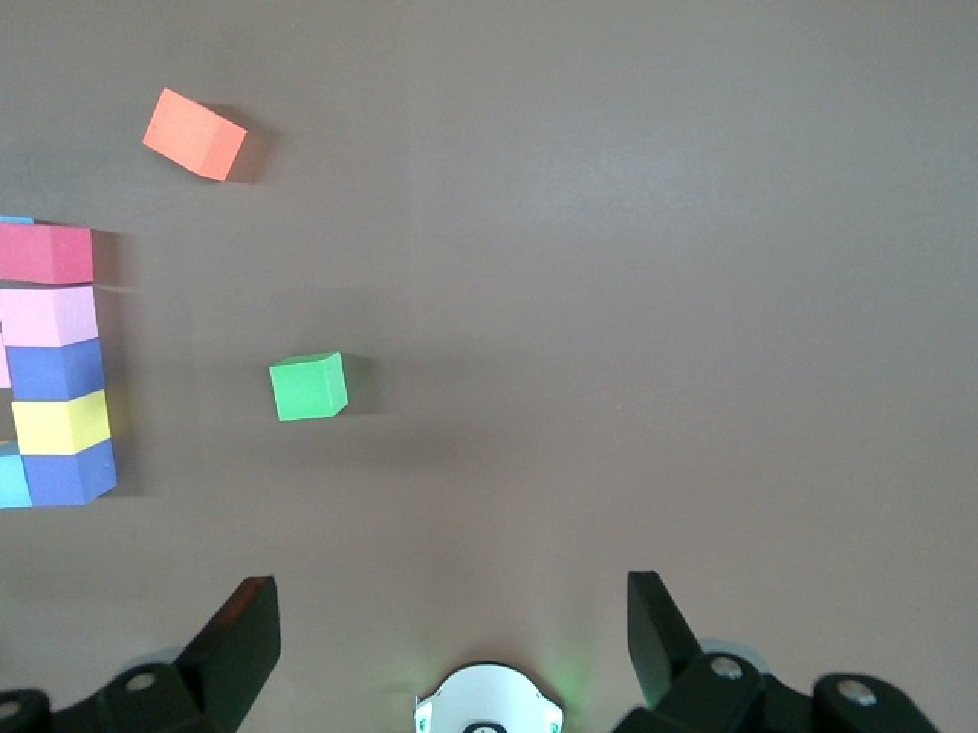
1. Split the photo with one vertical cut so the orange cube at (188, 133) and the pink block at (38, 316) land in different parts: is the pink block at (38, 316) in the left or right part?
left
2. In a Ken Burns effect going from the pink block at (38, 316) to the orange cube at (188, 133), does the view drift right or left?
right
